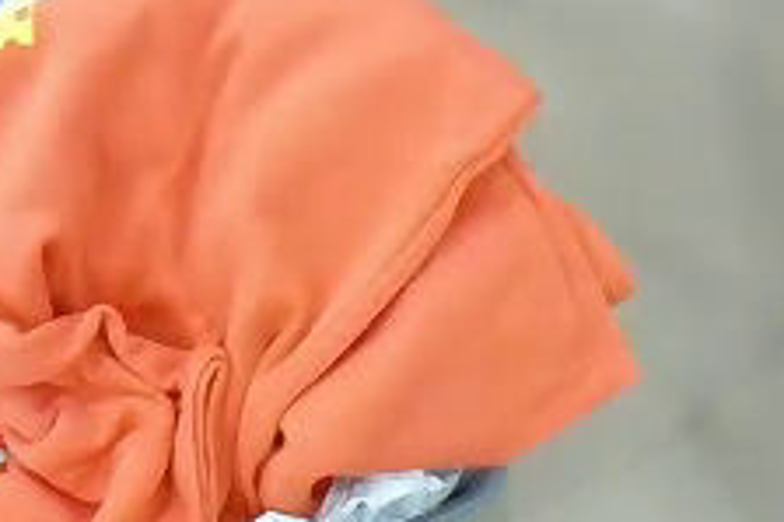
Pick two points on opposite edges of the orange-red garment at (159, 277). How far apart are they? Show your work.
True size ~ 19.4 cm
Edges: (24, 13), (278, 509)
Size in pixels = sqrt((278 - 24)**2 + (509 - 13)**2) = 557 px
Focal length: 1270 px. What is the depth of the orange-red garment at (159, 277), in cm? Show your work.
Distance from the camera = focal length * true size / size in pixels = 1270 * 19.4 / 557 = 44.2 cm
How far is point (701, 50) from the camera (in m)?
0.63
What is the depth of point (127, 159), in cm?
43.0
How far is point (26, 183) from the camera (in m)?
0.42
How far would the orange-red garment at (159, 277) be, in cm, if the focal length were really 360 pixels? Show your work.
Distance from the camera = focal length * true size / size in pixels = 360 * 19.4 / 557 = 12.5 cm
